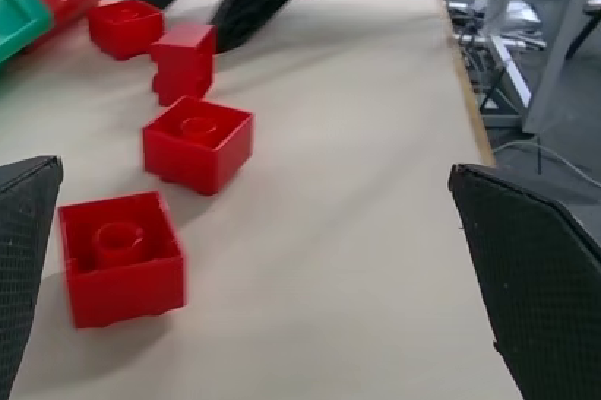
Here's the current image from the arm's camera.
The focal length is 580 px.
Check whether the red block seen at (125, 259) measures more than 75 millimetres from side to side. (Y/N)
N

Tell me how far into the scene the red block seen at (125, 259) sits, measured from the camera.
That's 15.1 centimetres.

